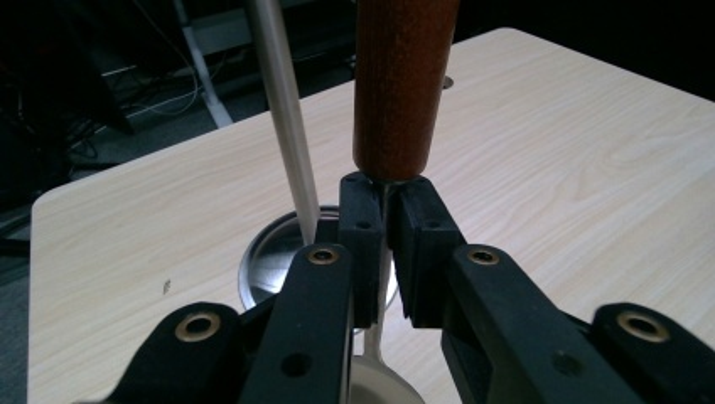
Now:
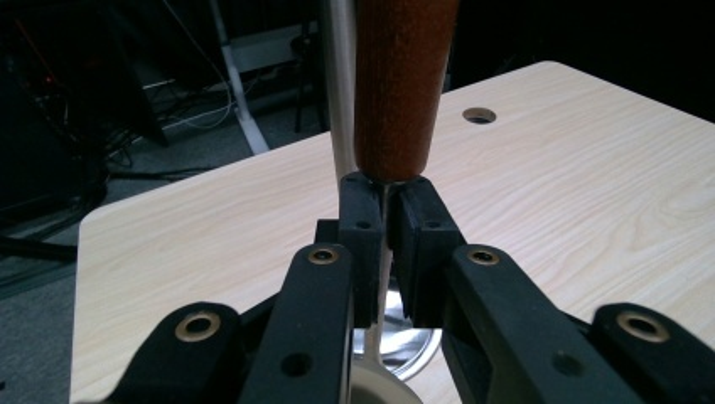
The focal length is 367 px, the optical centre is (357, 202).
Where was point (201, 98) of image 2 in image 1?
[166, 84]
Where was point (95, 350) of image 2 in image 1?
[53, 325]
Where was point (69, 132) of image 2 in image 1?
[25, 123]
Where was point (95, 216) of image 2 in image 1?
[48, 197]
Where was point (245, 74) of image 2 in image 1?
[210, 57]
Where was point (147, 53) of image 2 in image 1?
[104, 37]
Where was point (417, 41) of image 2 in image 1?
on the gripper
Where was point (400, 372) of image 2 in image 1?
hidden
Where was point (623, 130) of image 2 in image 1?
[573, 90]
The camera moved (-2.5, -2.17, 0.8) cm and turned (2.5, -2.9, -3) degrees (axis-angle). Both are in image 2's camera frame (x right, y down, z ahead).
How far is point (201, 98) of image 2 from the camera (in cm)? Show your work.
In image 1: (166, 84)
Lens distortion: small
With the camera's turn undone = (166, 84) rotated by (-2.5, 2.9, 3) degrees = (197, 95)
Shift in x = 197 − 201 = -4 px, too small to triangulate
Depth by eye ≈ 187.4 cm
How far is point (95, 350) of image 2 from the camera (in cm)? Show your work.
In image 1: (53, 325)
Lens distortion: small
With the camera's turn undone = (53, 325) rotated by (-2.5, 2.9, 3) degrees = (73, 322)
Shift in y = 322 − 350 = -28 px
Pixels from centre = 322 − 202 = 120 px
Depth = (focal length × move down − pixels from centre × move ahead) / shift = (367 × (-2.17) − 120 × 0.8) / (-28) = (-796.39 − 96) / (-28) = -892.39 / (-28) = 31.9 cm
